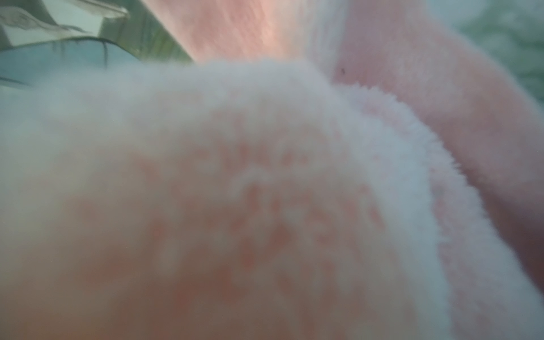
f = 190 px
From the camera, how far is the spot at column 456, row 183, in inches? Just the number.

2.7

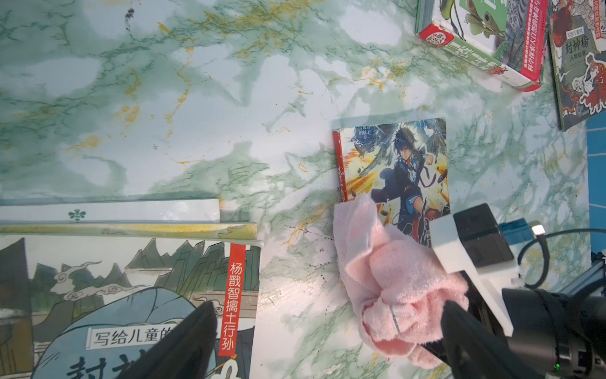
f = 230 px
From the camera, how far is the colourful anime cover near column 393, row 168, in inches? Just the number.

10.4

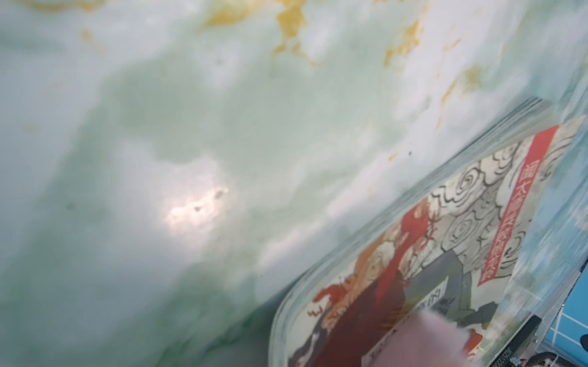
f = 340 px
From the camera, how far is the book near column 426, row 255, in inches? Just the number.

5.1

